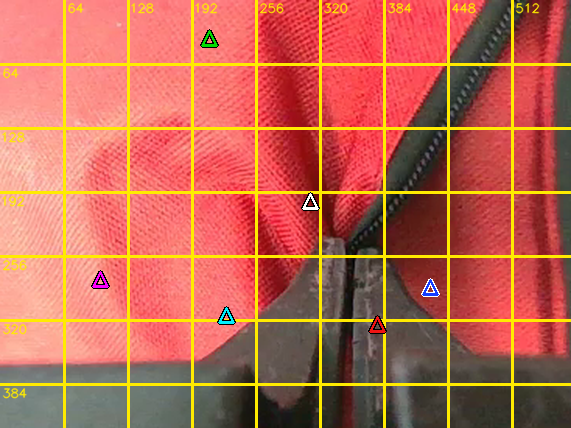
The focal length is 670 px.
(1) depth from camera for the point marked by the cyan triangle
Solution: 151 mm
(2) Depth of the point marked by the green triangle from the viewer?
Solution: 144 mm
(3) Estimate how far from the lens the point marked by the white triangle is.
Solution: 142 mm
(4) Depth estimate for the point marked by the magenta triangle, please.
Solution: 157 mm
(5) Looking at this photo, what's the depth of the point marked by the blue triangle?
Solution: 137 mm
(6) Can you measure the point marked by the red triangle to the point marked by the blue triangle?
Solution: 45 mm
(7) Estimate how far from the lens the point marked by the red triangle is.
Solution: 95 mm
